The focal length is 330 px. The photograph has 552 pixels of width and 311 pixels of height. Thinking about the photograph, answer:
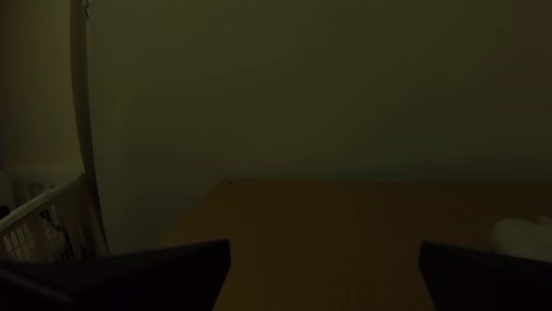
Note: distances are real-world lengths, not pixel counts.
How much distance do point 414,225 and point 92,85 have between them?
727 millimetres

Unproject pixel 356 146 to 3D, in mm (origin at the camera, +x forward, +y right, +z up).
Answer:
(570, 145, 16)

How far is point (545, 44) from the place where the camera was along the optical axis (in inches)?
16.90

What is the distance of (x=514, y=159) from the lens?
0.51m

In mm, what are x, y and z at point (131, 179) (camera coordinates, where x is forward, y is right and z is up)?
(708, -342, -53)

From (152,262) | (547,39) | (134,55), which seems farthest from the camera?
(134,55)

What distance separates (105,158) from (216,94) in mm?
346

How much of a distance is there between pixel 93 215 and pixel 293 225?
2.135 ft

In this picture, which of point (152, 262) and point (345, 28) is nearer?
point (152, 262)

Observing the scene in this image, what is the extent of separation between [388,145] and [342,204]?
0.18 m

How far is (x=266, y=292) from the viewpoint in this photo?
277mm

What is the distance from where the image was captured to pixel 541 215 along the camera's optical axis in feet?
1.12

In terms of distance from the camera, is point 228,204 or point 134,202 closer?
point 228,204

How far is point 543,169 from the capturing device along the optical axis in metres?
0.49

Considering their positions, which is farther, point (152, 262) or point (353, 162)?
point (353, 162)

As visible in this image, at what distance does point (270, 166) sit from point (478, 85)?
41.6cm

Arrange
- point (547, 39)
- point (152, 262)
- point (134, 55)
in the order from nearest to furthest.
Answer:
point (152, 262), point (547, 39), point (134, 55)

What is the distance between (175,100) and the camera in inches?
24.68

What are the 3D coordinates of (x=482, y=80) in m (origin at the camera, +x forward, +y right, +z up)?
(0.484, 0.364, 0.141)

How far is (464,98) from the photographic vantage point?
0.50 metres

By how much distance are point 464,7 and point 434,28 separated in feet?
0.24

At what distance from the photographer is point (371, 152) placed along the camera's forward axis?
56.6 centimetres

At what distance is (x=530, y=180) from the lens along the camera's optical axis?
0.51 meters
